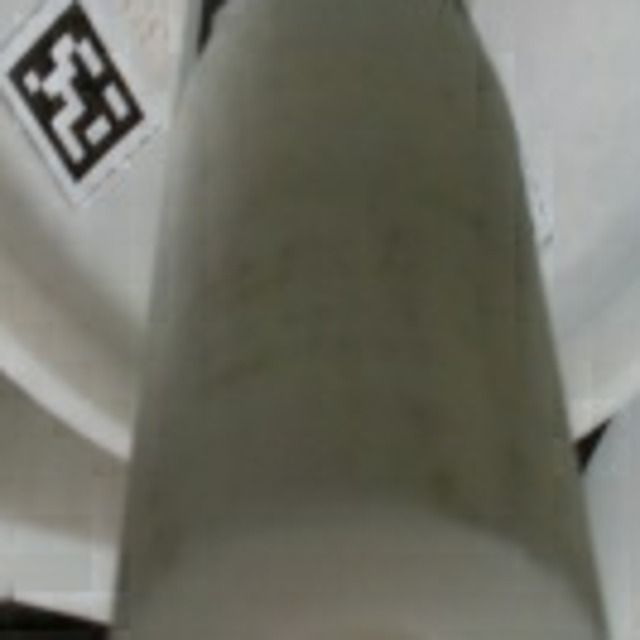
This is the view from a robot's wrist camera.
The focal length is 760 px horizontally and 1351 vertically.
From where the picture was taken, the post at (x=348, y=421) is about 5.2cm away.
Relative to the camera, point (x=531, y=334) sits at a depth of 6.6cm.
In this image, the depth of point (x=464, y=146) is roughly 7.0cm.
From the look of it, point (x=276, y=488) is 5.1cm from the camera.
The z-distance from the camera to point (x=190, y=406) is 5.8cm.
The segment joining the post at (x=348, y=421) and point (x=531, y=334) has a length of 2.1cm.
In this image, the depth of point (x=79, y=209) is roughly 16.8cm.
